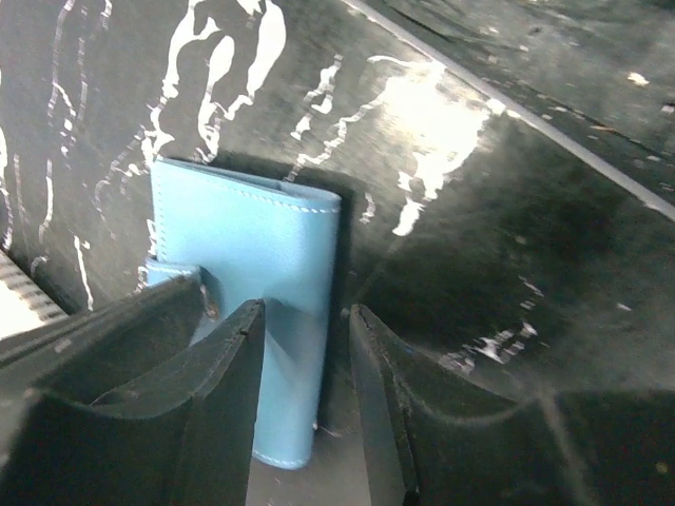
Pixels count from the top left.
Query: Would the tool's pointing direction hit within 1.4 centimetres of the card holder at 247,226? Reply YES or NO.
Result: NO
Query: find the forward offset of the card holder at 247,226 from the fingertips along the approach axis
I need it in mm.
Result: About 19 millimetres
